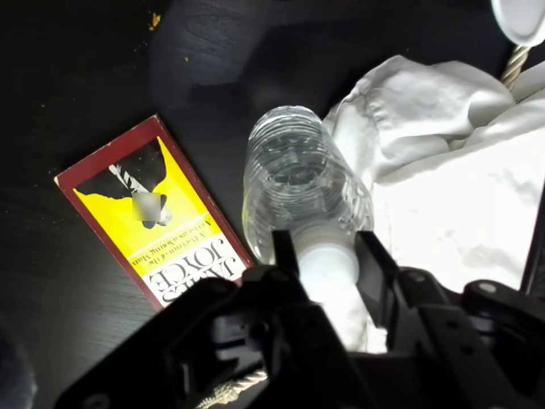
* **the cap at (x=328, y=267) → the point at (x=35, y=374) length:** 424 mm.
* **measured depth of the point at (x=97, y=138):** 348 mm.
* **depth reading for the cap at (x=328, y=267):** 154 mm.
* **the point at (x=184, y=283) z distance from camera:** 393 mm.
